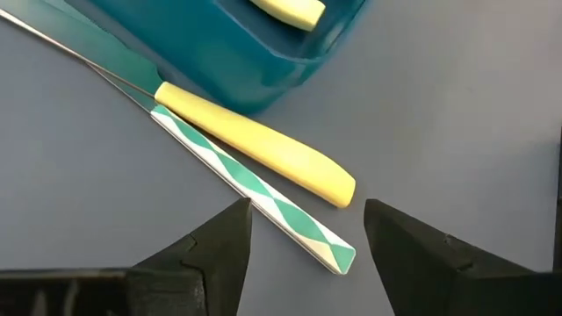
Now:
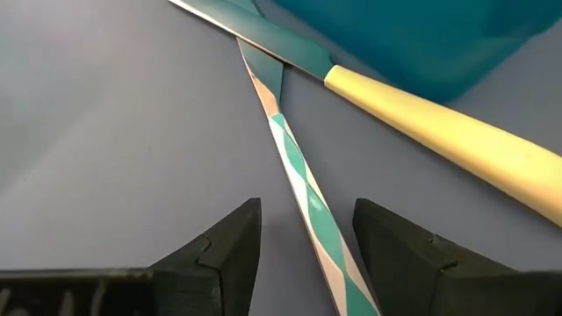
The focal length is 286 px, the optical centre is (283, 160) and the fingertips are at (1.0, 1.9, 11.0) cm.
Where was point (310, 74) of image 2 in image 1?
[140, 89]
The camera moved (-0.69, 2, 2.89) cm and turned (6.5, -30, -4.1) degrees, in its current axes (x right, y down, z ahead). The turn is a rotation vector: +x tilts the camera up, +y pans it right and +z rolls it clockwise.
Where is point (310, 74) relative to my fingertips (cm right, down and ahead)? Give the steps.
Same point in image 1: (140, 89)
Lens distortion: small
Corrected for the turn = (140, 89) rotated by (-6.5, 30, 4.1) degrees = (305, 125)
Disparity in y = 125 - 74 = 51 px
Pixels from centre = 125 - 160 = -35 px
Depth = (focal length × move down - pixels from centre × move ahead) / disparity = (286 × 2 - (-35) × 2.89) / 51 = (572 - (-101.15)) / 51 = 673.15 / 51 = 13.2 cm
Right of the camera = (x - centre x) × depth / focal length = (310 - 283) × 13.2 / 286 = 1.2 cm
Down from the camera = (y - centre y) × depth / focal length = (74 - 160) × 13.2 / 286 = -4.0 cm
Offset = (right, down, depth) - fingertips = (1.2, -4.0, 13.2) - (1.0, 1.9, 11.0) = (0.2, -5.9, 2.2) cm
Between the fingers? no
